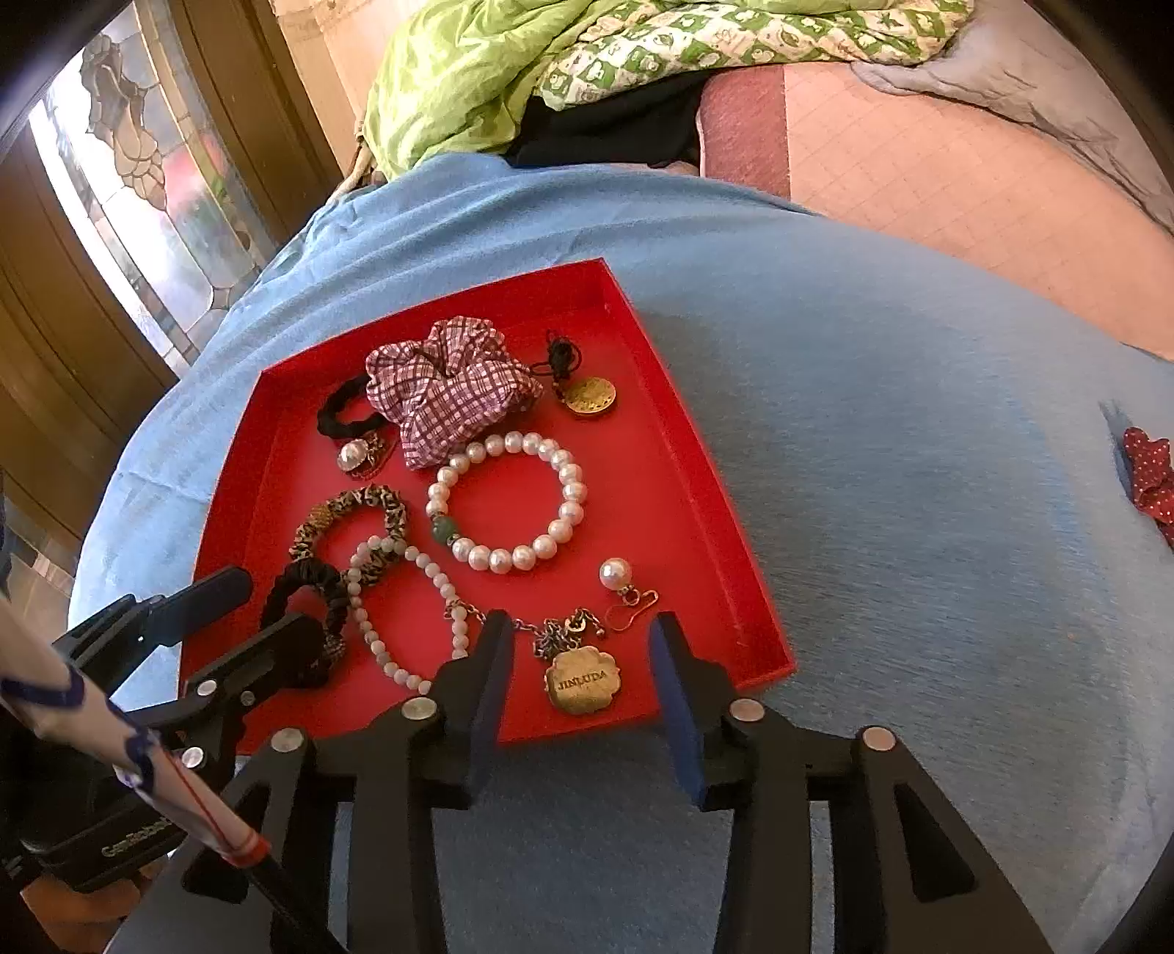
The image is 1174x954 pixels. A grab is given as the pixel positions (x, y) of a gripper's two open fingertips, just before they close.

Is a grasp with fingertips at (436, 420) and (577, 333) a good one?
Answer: No

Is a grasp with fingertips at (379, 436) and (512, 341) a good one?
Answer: Yes

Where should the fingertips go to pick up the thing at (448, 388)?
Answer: [[377, 439], [549, 410]]

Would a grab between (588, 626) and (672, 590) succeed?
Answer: No

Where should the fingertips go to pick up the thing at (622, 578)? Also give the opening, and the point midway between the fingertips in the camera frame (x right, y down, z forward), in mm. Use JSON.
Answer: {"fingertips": [[580, 605], [660, 568]], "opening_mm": 33, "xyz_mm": [15, 30, 162]}

